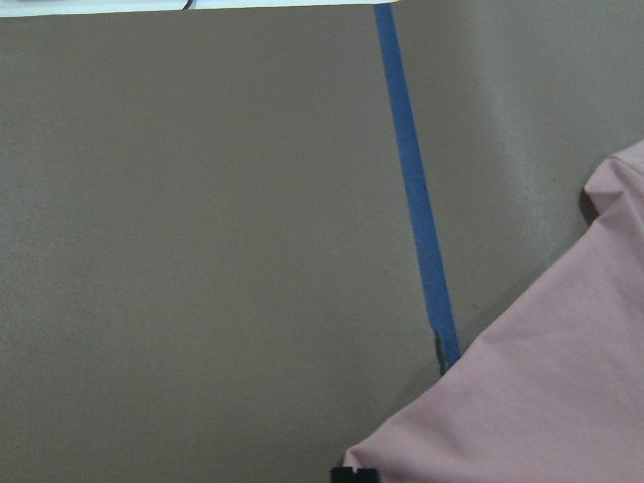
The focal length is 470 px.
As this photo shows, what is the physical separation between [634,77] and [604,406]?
0.18 m

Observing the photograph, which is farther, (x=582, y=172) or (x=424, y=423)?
(x=582, y=172)

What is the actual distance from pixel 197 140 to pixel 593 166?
7.58 inches

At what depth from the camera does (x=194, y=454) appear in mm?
167

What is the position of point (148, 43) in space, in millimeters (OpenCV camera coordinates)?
(-98, -113, 264)

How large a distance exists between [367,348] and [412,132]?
112 mm

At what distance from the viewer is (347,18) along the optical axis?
27.3 cm

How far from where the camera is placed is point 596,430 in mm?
169

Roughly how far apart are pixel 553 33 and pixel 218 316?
0.24 meters

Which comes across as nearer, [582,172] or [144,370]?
[144,370]

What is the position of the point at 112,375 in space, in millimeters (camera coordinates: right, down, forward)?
(-81, 51, 179)

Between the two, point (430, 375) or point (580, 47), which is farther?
point (580, 47)

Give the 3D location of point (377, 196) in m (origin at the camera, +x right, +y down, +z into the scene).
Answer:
(0.026, -0.022, 0.217)

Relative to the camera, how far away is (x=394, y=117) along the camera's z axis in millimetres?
238

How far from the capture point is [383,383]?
7.00 inches

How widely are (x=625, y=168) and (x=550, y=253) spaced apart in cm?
6.1

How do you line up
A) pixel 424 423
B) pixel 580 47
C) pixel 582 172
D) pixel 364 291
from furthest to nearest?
pixel 580 47, pixel 582 172, pixel 364 291, pixel 424 423

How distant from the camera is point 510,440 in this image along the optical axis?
6.58 inches

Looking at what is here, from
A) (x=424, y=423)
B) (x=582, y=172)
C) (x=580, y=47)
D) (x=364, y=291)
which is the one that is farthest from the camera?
(x=580, y=47)

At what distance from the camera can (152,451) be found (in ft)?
0.55

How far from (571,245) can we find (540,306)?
0.116 ft

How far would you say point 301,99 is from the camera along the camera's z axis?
0.802 feet

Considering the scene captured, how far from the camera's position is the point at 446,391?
0.568 feet
